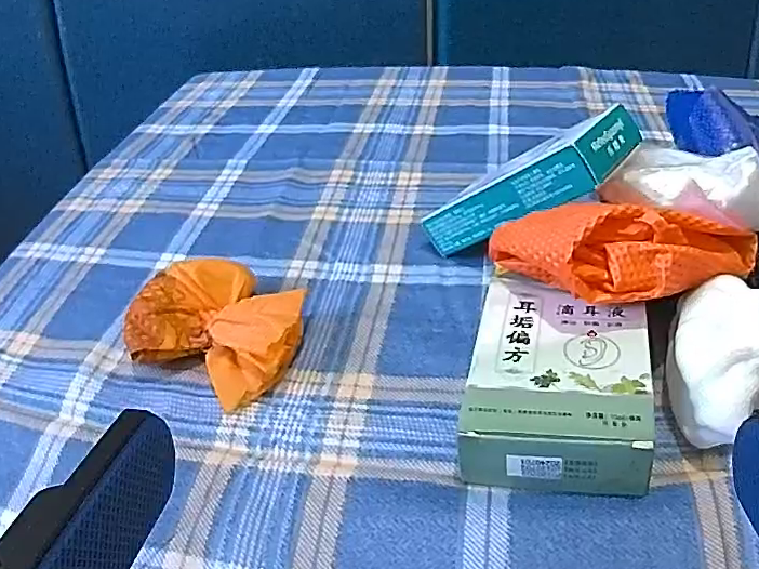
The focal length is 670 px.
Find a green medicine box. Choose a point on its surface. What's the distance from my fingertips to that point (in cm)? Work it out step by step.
Where the fingertips would meet: at (458, 395), depth ≈ 13.1 cm
Green medicine box: at (559, 398), depth ≈ 18.7 cm
Ahead = object depth − fingertip depth = 18.7 − 13.1 = 5.6 cm
Right of the fingertips ≈ 2.9 cm
Down from the fingertips ≈ 1.6 cm
Distance = √(ahead² + right² + down²) = √(5.6² + 2.9² + 1.6²) = 6.5 cm
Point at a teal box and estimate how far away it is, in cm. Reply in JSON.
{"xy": [530, 176], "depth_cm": 25.2}
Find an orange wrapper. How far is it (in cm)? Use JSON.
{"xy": [211, 328], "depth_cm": 23.3}
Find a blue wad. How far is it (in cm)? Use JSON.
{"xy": [714, 122], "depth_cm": 28.9}
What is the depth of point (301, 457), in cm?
20.1
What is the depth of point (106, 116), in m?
0.60
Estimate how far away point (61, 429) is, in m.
0.20
